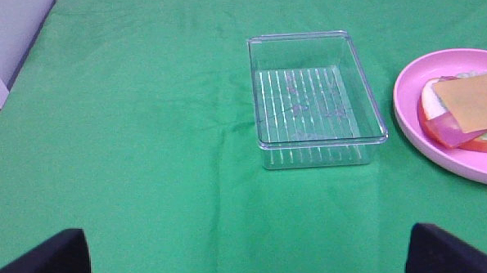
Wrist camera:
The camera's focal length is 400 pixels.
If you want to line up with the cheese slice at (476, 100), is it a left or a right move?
right
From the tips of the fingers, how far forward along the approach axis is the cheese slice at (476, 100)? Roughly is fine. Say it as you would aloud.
thirty-six centimetres
